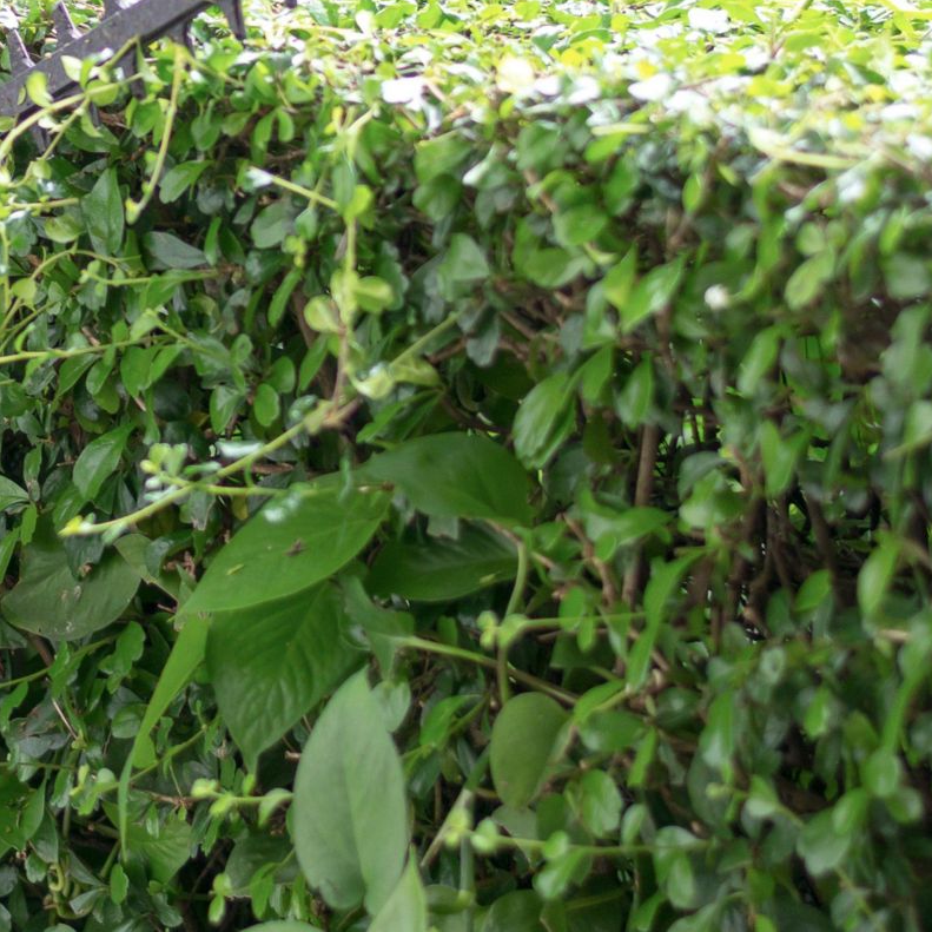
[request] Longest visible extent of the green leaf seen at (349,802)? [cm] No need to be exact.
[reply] 10 centimetres
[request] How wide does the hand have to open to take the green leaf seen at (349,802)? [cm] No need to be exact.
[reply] 5 centimetres
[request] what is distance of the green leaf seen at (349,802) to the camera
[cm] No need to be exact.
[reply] 120 centimetres
